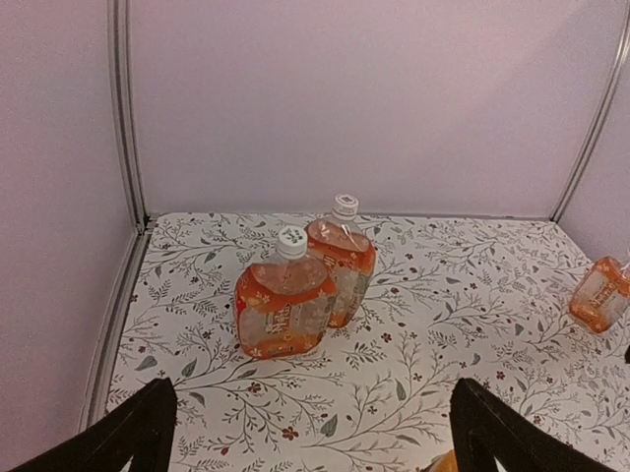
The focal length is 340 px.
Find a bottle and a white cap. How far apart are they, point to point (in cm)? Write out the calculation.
Bottle: pixel (285, 292), depth ≈ 34.7 cm
White cap: pixel (291, 245), depth ≈ 32.3 cm
Offset in the image plane ≈ 5.1 cm
Depth offset = 34.7 - 32.3 = 2.4 cm
Distance = sqrt(offset in the image plane^2 + depth offset^2) = sqrt(5.1^2 + 2.4^2) = 5.6 cm
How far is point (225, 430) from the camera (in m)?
0.34
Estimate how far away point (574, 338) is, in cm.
49.6
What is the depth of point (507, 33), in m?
0.54
